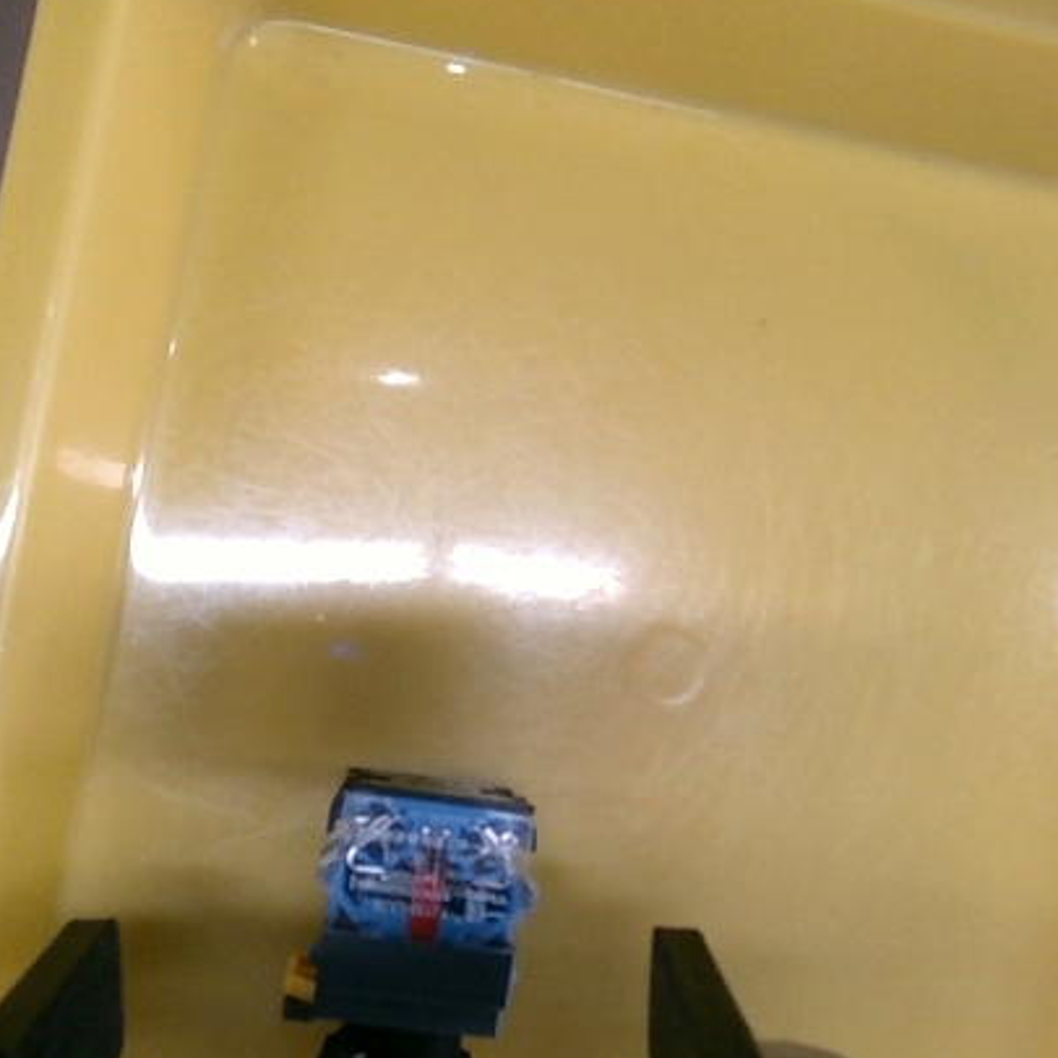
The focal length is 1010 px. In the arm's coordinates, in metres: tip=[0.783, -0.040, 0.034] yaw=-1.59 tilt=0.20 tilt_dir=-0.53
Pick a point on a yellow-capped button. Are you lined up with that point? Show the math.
Yellow-capped button: pixel (415, 942)
Where the gripper would land: (393, 954)
Offset right in the image ≈ 0.004 m
Offset up in the image ≈ 0.002 m
Image right, in the arm's axes = (cos(yaw), sin(yaw)) = (cos(-1.59), sin(-1.59)) = (-0.019, -1.000)
Image up, in the arm's axes = (-sin(yaw), cos(yaw)) = (1.000, -0.019)
Move = offset right · image right + offset up · image up = 0.004 · (-0.019, -1.000) + 0.002 · (1.000, -0.019) = (0.002, -0.004) m
New position = tip + move = (0.783, -0.040) + (0.002, -0.004) = (0.785, -0.044) m
Length of the move = √(0.002² + (-0.004)²) = 0.004 m
Lined up (within 0.02 m)? 0.004 < 0.02, so yes
